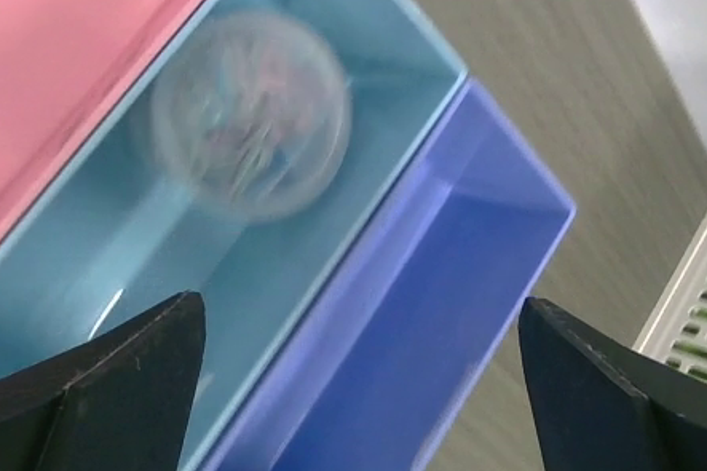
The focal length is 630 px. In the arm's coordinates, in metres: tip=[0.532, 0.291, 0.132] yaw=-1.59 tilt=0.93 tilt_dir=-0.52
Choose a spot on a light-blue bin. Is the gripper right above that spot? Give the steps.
Light-blue bin: at (98, 264)
Spot straight below the gripper: (271, 275)
Gap right in the image ≈ -0.042 m
Gap up in the image ≈ 0.000 m
Image right, in the arm's axes = (cos(yaw), sin(yaw)) = (cos(-1.59), sin(-1.59)) = (-0.019, -1.000)
Image up, in the arm's axes = (-sin(yaw), cos(yaw)) = (1.000, -0.019)
Move = gap right · image right + gap up · image up = -0.042 · (-0.019, -1.000) + 0.000 · (1.000, -0.019) = (0.001, 0.042) m
New position = tip + move = (0.532, 0.291) + (0.001, 0.042) = (0.533, 0.333) m
Distance to move = √(0.001² + 0.042²) = 0.042 m
Lined up (within 0.02 m)? 0.042 ≥ 0.02, so no
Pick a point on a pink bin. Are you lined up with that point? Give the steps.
Pink bin: at (34, 24)
Spot straight below the gripper: (271, 275)
Gap right in the image ≈ -0.058 m
Gap up in the image ≈ 0.077 m
Image right, in the arm's axes = (cos(yaw), sin(yaw)) = (cos(-1.59), sin(-1.59)) = (-0.019, -1.000)
Image up, in the arm's axes = (-sin(yaw), cos(yaw)) = (1.000, -0.019)
Move = gap right · image right + gap up · image up = -0.058 · (-0.019, -1.000) + 0.077 · (1.000, -0.019) = (0.078, 0.057) m
New position = tip + move = (0.532, 0.291) + (0.078, 0.057) = (0.610, 0.348) m
Distance to move = √(0.078² + 0.057²) = 0.097 m
Lined up (within 0.02 m)? 0.097 ≥ 0.02, so no
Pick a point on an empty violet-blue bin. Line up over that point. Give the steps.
Empty violet-blue bin: at (385, 391)
Spot straight below the gripper: (271, 275)
Gap right in the image ≈ 0.056 m
Gap up in the image ≈ -0.054 m
Image right, in the arm's axes = (cos(yaw), sin(yaw)) = (cos(-1.59), sin(-1.59)) = (-0.019, -1.000)
Image up, in the arm's axes = (-sin(yaw), cos(yaw)) = (1.000, -0.019)
Move = gap right · image right + gap up · image up = 0.056 · (-0.019, -1.000) + (-0.054) · (1.000, -0.019) = (-0.055, -0.055) m
New position = tip + move = (0.532, 0.291) + (-0.055, -0.055) = (0.477, 0.236) m
Distance to move = √((-0.055)² + (-0.055)²) = 0.078 m
Lined up already (within 0.02 m)? 0.078 ≥ 0.02, so no
